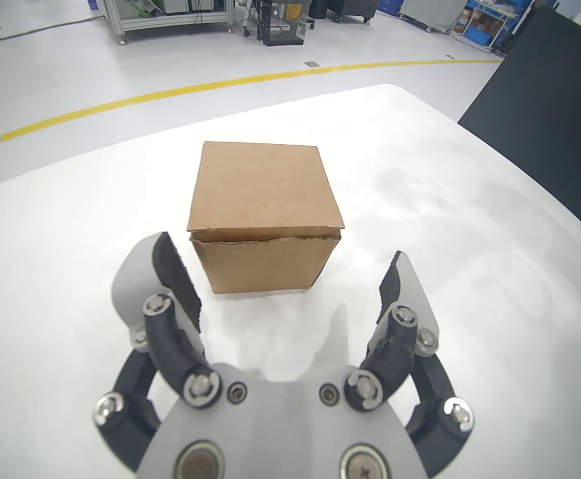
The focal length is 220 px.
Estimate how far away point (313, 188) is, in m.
0.125
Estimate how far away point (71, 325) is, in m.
0.153
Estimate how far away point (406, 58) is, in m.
2.547
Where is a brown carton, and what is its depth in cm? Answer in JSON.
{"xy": [265, 225], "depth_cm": 10.4}
